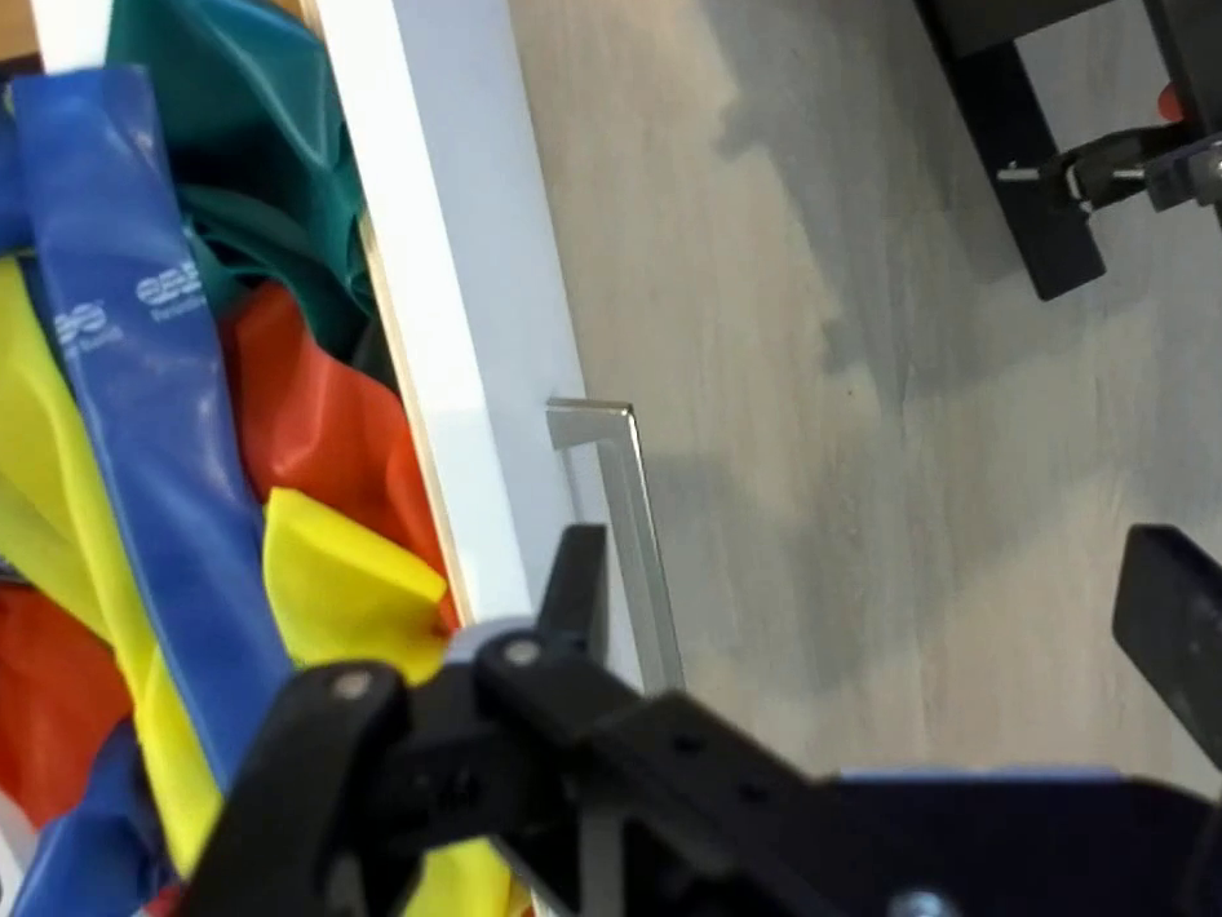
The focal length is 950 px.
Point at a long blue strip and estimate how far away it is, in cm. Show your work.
Position in the image: (127, 314)
Opposite edges: (91, 442), (231, 404)
Apparent size = sqrt((231 - 91)^2 + (442 - 404)^2) = 145 px
Actual size: about 4.4 cm
Depth = focal length * actual size / apparent size = 950 * 4.4 / 145 = 28.8 cm
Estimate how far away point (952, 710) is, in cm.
125.7
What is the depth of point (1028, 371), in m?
1.110
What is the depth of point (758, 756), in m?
0.090
